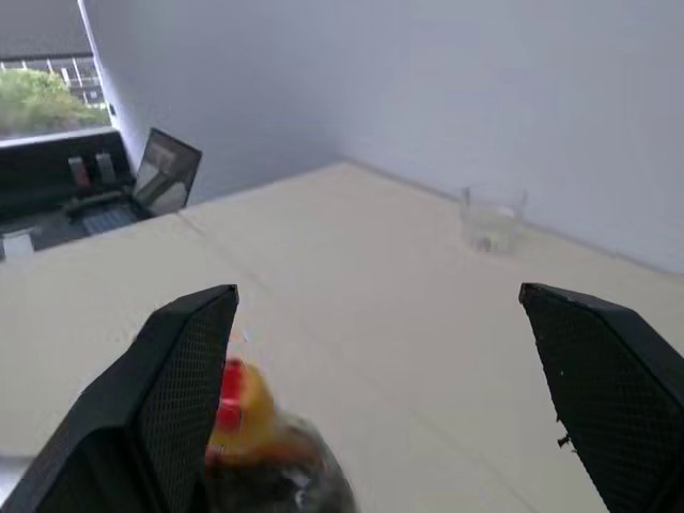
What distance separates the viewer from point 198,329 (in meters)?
0.08

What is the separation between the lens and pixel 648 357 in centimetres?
6.5

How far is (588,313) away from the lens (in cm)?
7.7

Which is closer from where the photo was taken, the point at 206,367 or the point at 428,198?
the point at 206,367

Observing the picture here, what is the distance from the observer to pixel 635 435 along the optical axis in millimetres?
64

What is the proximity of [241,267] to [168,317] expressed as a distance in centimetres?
50.3

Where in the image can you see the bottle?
(267, 461)

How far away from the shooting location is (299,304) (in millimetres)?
494

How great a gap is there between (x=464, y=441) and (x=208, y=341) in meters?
0.30

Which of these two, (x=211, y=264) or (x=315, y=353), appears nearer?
(x=315, y=353)

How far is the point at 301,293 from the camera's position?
0.51 metres

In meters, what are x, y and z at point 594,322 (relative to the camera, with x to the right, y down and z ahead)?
(0.046, 0.012, 0.075)

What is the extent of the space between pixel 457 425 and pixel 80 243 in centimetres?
60.5

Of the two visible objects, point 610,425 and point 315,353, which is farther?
point 315,353

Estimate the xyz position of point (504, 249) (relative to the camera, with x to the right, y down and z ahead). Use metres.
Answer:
(0.230, -0.010, 0.575)

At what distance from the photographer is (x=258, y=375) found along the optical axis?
0.16 m

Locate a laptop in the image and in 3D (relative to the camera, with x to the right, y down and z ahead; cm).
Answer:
(161, 171), at (-40.2, -19.7, 96.9)

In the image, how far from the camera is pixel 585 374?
0.08 metres

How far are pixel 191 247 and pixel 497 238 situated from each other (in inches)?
17.05
